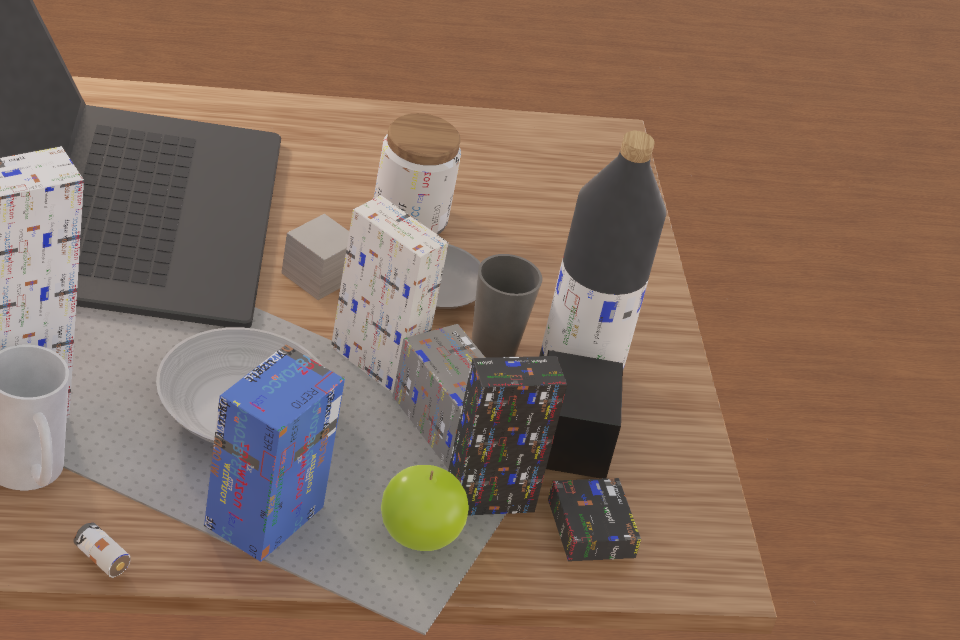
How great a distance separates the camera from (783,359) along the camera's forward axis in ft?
12.14

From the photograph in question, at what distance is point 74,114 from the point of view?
2445mm

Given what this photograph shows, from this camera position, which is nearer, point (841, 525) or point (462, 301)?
point (462, 301)

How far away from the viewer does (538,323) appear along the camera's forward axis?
2.34 m

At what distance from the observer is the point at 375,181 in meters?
2.49

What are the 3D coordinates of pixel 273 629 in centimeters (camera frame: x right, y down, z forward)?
(-28.9, 43.2, 306.2)

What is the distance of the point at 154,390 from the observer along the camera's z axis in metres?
2.16

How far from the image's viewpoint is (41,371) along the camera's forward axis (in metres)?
2.03

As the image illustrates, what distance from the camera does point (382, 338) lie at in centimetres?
219.2

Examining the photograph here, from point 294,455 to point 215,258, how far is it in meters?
0.42

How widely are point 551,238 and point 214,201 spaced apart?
0.38m

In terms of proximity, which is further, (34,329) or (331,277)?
(331,277)

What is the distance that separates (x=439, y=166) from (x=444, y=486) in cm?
46.2

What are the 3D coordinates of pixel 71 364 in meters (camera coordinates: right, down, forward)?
(-0.386, 0.042, 2.070)

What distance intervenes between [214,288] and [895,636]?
4.633ft

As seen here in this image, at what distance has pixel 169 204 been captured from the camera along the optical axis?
93.33 inches

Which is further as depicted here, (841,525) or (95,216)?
(841,525)
